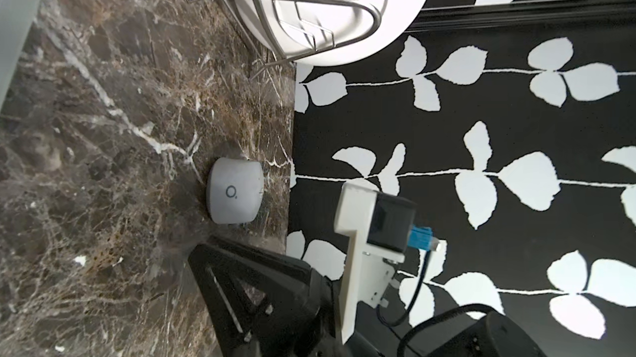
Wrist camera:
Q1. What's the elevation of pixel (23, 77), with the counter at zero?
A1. Roughly 0.0 cm

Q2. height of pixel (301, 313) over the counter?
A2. Roughly 11.5 cm

